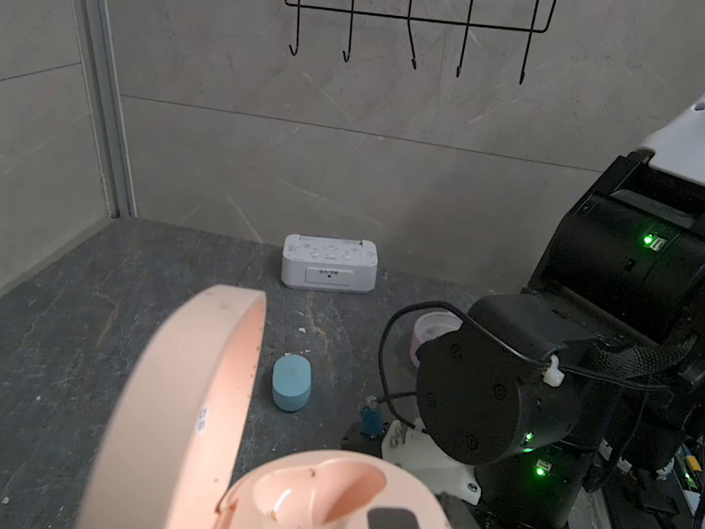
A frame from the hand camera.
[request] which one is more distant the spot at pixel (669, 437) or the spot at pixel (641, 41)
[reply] the spot at pixel (641, 41)
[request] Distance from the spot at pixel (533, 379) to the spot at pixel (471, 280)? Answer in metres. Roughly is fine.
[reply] roughly 0.62 m
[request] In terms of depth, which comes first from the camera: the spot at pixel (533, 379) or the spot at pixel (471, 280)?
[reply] The spot at pixel (533, 379).
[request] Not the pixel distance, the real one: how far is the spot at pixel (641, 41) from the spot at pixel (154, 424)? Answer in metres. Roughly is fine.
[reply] I'd say 0.73 m.
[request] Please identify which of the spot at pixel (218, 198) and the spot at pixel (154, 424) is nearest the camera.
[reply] The spot at pixel (154, 424) sits closer.
